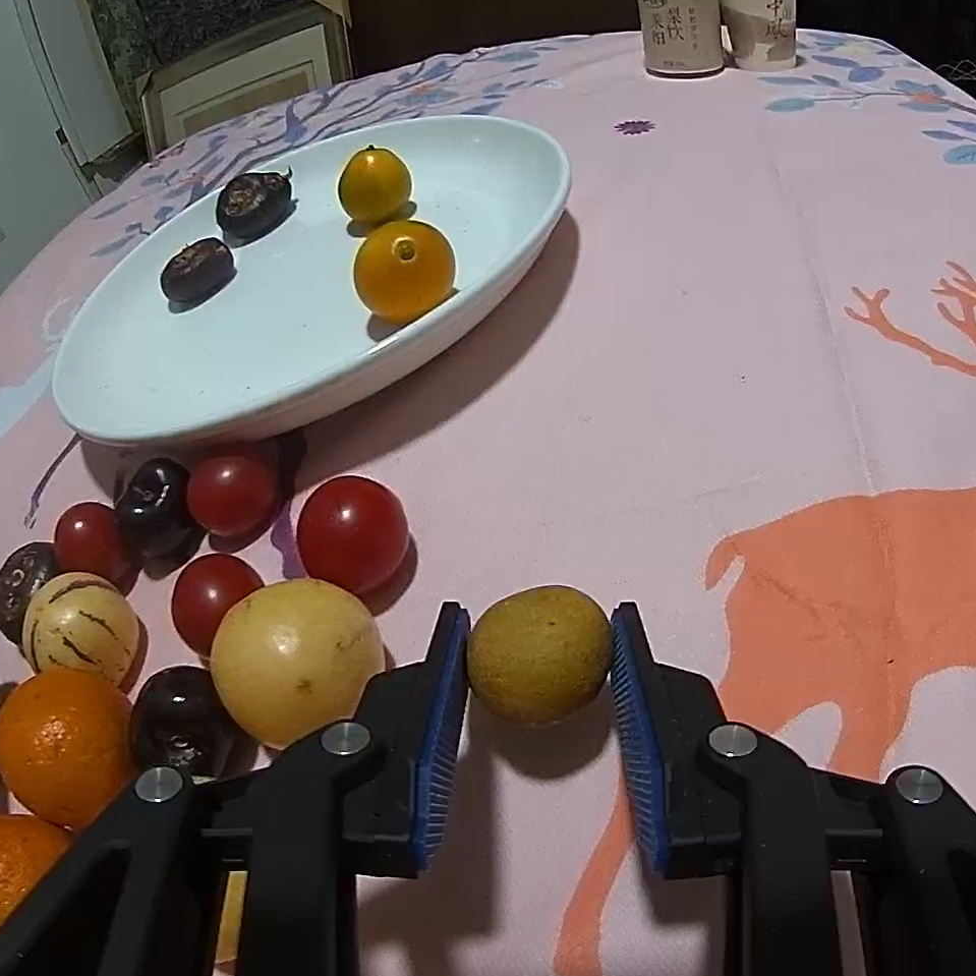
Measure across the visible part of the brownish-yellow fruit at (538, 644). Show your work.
Real span: about 2.7 cm
Opposite edges: (538, 587), (538, 726)
Apparent span = 726 - 587 = 139 px
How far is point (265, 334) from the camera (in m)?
0.25
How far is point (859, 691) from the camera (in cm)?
12.2
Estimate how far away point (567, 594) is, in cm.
12.2
